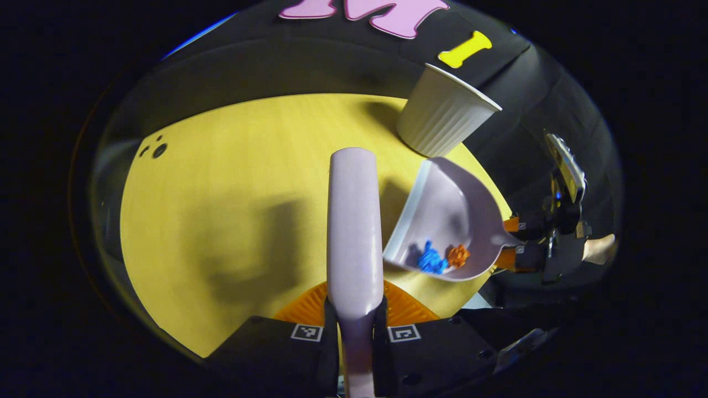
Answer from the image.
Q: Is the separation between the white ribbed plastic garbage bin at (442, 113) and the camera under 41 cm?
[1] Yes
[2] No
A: 1
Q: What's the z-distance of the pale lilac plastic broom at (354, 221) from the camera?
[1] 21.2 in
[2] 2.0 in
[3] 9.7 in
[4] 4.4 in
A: 4
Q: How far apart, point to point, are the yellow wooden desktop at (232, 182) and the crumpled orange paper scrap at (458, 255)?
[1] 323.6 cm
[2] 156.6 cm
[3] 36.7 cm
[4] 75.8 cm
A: 3
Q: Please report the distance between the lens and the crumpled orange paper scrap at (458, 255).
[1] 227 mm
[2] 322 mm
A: 1
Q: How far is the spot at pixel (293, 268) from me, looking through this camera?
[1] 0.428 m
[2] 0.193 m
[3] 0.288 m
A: 2
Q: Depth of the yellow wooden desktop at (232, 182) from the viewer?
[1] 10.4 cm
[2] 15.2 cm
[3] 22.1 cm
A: 3
